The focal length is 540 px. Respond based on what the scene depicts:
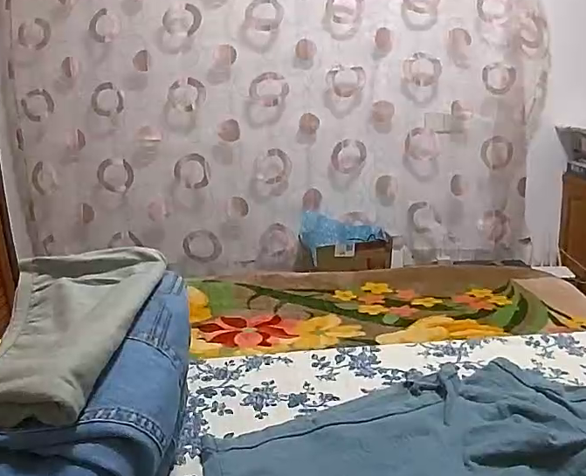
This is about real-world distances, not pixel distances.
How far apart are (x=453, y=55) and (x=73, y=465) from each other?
7.049ft

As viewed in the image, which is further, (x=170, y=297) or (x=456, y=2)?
(x=456, y=2)

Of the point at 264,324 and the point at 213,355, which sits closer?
the point at 213,355

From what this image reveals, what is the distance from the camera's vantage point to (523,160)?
7.013ft

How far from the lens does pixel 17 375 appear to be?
264 mm

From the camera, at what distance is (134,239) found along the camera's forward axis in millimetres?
2183

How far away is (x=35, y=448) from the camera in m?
0.259

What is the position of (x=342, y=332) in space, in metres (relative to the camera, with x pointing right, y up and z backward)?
(0.113, -0.213, -1.210)

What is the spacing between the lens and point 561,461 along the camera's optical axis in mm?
318

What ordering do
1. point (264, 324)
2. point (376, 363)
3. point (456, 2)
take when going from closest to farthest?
point (376, 363), point (264, 324), point (456, 2)

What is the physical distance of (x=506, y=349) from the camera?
50.7 centimetres

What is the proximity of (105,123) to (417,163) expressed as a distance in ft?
4.144

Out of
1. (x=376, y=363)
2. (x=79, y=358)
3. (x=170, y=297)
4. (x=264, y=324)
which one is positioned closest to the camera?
(x=79, y=358)

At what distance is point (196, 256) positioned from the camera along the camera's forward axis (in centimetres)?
220.4

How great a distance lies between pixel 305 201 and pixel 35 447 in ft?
6.414

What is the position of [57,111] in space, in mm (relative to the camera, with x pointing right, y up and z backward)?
(-961, 571, -2059)

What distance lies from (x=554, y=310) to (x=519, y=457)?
113.6 cm

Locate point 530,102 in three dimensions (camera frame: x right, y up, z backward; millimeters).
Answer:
(970, 621, -2093)

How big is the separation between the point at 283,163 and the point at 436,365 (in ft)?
5.676

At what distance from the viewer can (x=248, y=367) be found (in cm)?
50.0

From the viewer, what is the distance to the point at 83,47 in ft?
6.595

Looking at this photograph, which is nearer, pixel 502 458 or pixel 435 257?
pixel 502 458

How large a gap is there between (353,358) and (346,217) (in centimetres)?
171.1
